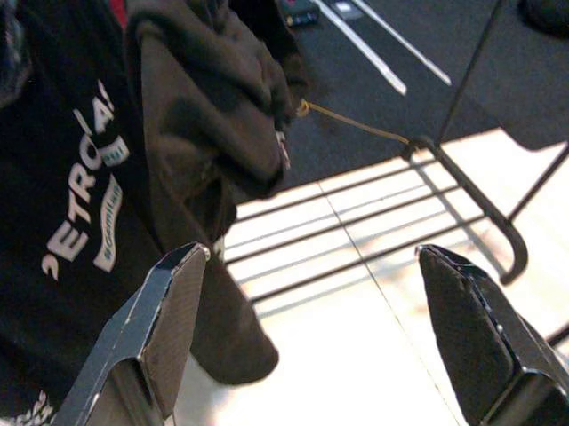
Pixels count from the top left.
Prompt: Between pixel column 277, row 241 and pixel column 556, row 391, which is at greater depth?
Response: pixel column 277, row 241

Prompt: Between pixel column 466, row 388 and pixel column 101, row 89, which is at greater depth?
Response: pixel column 101, row 89

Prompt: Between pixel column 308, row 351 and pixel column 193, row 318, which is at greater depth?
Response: pixel column 308, row 351

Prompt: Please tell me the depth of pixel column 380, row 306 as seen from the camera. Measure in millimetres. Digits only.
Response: 819

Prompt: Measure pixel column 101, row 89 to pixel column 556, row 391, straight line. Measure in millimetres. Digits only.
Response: 341

